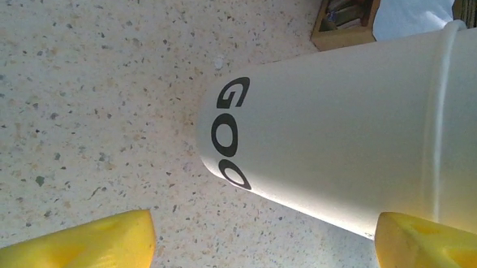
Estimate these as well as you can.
In the tool frame, the up-or-down offset from the tool line to the wooden box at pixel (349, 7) is 31 mm up.
The three-part move needed to put the fingertips on the cup is 27 mm to the right, 20 mm up and 18 mm forward.
To reach the wooden box, the hand has to go right.
Counting only the direction the gripper points, the wooden box is ahead of the jaw tips by 209 mm.
